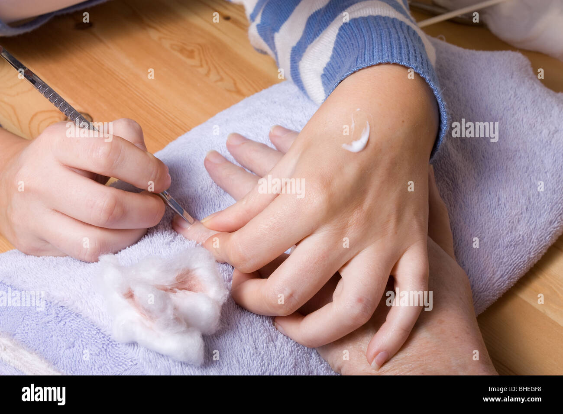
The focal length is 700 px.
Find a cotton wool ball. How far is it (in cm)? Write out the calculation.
Pixel: (165, 301)
Opposite edges: (101, 290), (220, 311)
Span in pixels = √((220 − 101)² + (311 − 290)²) = 121 px
True span ≈ 5.6 cm
Distance = focal length × true span ÷ span in pixels = 700 × 5.6 ÷ 121 = 32.4 cm
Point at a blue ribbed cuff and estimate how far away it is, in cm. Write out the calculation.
Pixel: (382, 50)
Opposite edges: (338, 33), (445, 105)
Span in pixels = √((445 − 338)² + (105 − 33)²) = 129 px
True span ≈ 7.4 cm
Distance = focal length × true span ÷ span in pixels = 700 × 7.4 ÷ 129 = 40.2 cm
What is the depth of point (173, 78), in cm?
50.9
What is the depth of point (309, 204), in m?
0.339
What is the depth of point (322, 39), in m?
0.447
